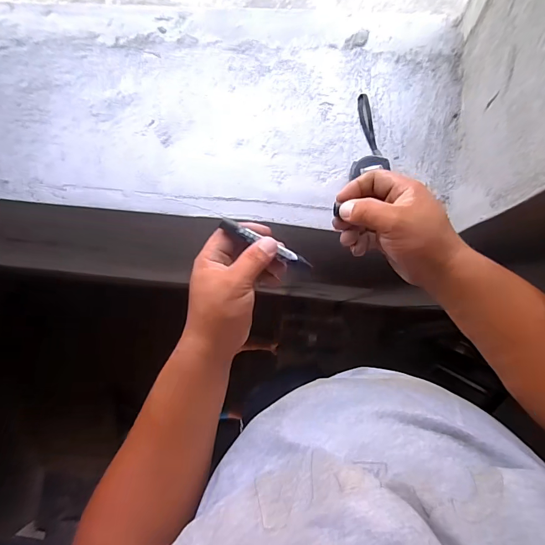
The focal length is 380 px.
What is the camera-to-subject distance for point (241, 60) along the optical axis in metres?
0.638

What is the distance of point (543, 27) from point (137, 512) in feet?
1.961

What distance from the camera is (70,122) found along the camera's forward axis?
65.0cm

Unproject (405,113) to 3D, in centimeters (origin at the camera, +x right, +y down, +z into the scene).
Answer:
(21.6, -25.8, 60.7)

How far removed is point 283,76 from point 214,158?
0.181m

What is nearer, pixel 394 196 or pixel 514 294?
pixel 514 294

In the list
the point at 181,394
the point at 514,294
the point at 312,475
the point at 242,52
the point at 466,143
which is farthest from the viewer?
the point at 242,52

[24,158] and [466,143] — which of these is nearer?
[466,143]

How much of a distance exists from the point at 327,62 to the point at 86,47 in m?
0.426

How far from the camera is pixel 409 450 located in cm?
32.5

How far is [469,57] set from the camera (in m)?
0.568

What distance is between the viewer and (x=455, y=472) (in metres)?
0.278

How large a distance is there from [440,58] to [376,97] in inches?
4.88

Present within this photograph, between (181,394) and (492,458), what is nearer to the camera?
(492,458)

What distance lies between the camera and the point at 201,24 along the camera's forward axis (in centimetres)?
65.4

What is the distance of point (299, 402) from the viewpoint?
41.7 centimetres

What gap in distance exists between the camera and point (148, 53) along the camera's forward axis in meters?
0.654

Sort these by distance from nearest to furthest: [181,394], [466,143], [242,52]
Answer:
1. [181,394]
2. [466,143]
3. [242,52]

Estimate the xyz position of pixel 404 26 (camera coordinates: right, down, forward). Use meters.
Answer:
(0.219, -0.408, 0.621)

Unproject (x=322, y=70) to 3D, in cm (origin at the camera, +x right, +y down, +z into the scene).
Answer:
(8.2, -33.7, 62.4)

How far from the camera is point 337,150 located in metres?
0.607

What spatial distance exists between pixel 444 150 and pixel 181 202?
42.7 cm

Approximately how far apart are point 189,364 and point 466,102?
1.797 ft
